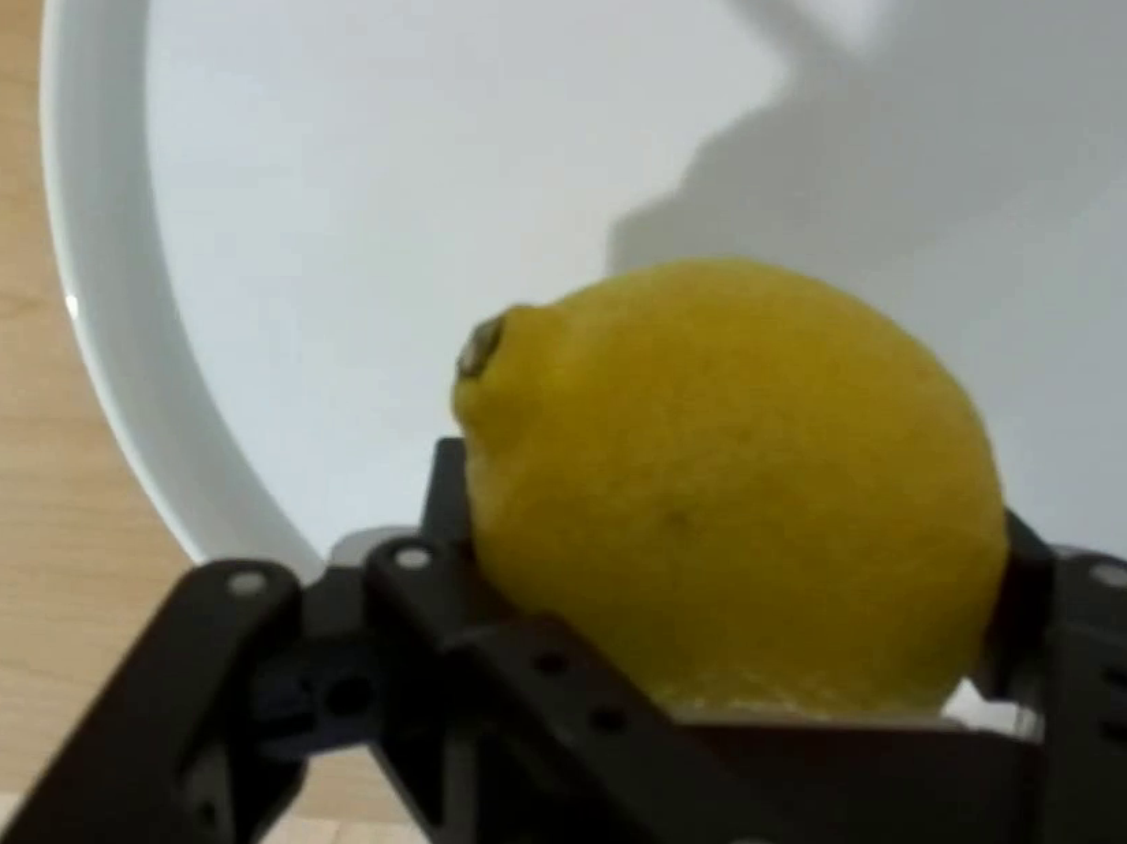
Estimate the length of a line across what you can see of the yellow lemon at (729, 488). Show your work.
Actual size ≈ 6.6 cm
Edge pixels: (467, 488), (999, 488)
Size in pixels = 999 - 467 = 532 px
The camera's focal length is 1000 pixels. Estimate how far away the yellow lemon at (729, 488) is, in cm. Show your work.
Distance = focal length · actual size / size in pixels = 1000 · 6.6 / 532 = 12.4 cm
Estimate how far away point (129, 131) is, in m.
0.164
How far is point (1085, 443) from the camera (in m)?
0.212
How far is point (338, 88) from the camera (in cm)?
16.8
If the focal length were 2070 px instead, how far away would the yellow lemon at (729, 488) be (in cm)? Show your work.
Distance = focal length · actual size / size in pixels = 2070 · 6.6 / 532 = 25.7 cm
